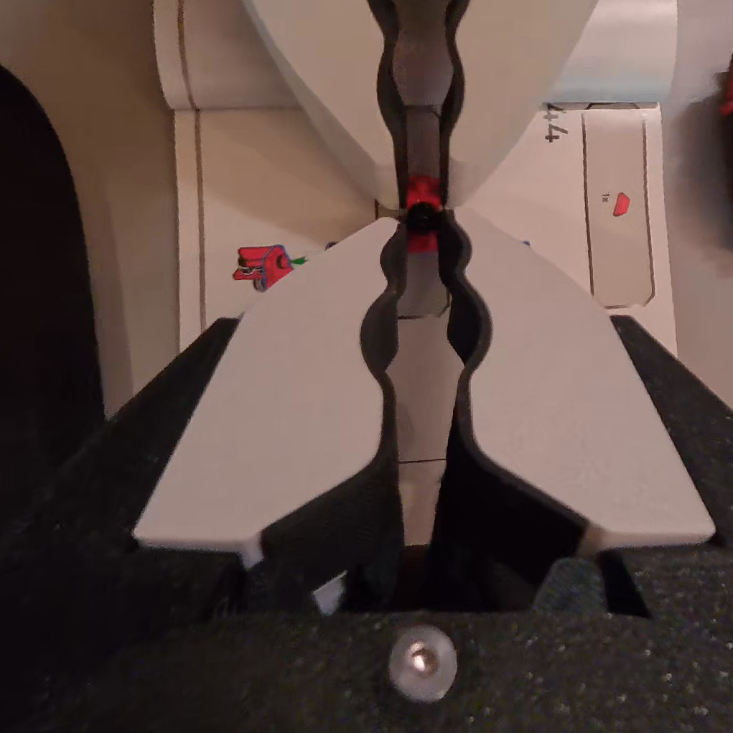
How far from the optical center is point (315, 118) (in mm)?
115

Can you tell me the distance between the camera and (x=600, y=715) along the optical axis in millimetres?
50

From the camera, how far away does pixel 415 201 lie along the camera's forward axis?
0.432ft

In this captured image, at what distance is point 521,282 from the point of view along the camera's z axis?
99mm

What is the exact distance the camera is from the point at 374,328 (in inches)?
3.80

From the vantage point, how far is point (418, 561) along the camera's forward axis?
0.504ft

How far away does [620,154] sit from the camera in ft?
0.458

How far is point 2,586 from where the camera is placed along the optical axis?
0.226 feet

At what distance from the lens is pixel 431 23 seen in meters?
0.136
